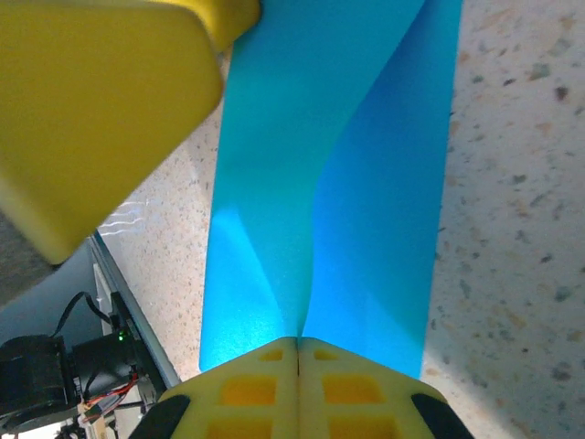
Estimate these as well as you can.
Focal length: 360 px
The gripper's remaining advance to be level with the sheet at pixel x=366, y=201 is 27 millimetres.
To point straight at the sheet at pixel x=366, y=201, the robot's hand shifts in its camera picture up.
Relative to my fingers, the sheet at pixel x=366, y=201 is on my right.
